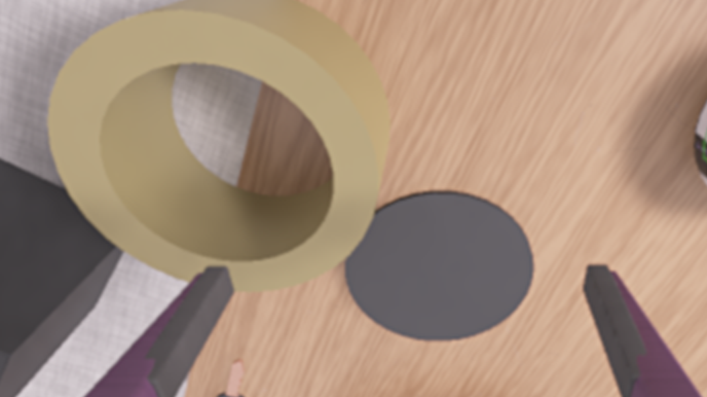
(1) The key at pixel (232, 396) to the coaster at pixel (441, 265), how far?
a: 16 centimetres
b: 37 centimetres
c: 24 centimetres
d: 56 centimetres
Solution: a
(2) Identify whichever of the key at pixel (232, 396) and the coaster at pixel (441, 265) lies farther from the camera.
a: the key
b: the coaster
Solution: a
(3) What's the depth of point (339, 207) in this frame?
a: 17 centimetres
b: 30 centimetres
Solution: a
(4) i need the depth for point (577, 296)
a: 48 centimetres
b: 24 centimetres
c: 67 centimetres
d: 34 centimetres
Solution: b
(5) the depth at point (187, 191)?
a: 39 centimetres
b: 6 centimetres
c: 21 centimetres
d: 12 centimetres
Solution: c
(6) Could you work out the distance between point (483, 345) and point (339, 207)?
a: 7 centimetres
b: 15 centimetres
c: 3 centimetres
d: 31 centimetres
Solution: b
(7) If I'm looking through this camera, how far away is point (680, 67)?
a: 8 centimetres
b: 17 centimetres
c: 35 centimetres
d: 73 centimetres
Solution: b
